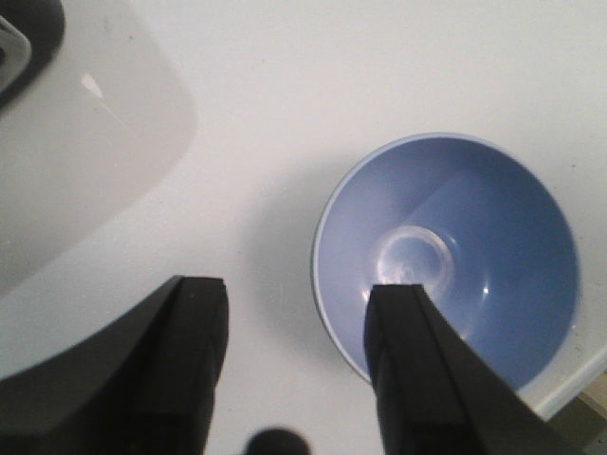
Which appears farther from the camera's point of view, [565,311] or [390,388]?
[565,311]

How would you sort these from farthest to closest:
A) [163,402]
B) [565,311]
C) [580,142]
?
[580,142] → [565,311] → [163,402]

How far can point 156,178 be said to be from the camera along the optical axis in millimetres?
299

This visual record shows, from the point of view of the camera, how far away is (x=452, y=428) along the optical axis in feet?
0.23

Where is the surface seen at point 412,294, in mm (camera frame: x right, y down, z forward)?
(25, 20, 108)

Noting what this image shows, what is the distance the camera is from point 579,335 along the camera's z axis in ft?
0.95

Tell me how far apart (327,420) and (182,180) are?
17.2cm

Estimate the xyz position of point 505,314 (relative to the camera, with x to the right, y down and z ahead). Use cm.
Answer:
(11.0, 5.9, 25.6)

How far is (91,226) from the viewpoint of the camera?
0.963 feet

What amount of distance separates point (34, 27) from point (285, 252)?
194mm

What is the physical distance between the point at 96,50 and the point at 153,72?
0.04m

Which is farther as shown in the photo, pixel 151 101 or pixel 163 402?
pixel 151 101

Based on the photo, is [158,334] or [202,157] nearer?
[158,334]

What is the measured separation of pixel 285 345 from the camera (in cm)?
28.4

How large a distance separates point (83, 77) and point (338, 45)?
16.9 cm

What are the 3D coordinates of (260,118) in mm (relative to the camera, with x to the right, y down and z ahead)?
(-29, -58, 306)

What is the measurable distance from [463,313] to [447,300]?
0.01 metres

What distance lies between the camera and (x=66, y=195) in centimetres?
29.6

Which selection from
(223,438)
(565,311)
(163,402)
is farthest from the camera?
(223,438)

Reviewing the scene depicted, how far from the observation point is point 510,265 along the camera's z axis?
0.26 metres

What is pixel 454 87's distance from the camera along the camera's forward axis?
12.24 inches

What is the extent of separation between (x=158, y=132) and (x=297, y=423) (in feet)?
0.66

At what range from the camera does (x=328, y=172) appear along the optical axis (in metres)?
0.30
